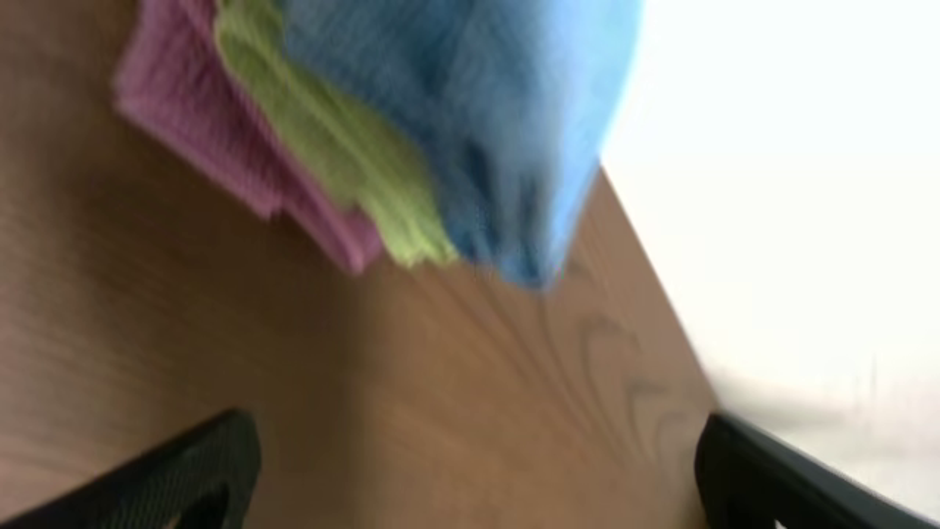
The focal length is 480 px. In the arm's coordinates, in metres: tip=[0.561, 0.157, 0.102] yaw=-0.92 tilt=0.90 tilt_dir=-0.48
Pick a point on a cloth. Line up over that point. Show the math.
Cloth: at (367, 163)
Spot straight below the gripper: (232, 335)
Offset right in the image ≈ 0.014 m
Offset up in the image ≈ 0.057 m
Image right, in the arm's axes = (cos(yaw), sin(yaw)) = (cos(-0.92), sin(-0.92)) = (0.606, -0.796)
Image up, in the arm's axes = (-sin(yaw), cos(yaw)) = (0.796, 0.606)
Move = offset right × image right + offset up × image up = 0.014 × (0.606, -0.796) + 0.057 × (0.796, 0.606) = (0.054, 0.023) m
Goal = tip + move = (0.561, 0.157) + (0.054, 0.023) = (0.615, 0.180) m
Distance to move = √(0.054² + 0.023²) = 0.059 m
Lined up to begin with (within 0.02 m)? 0.059 ≥ 0.02, so no
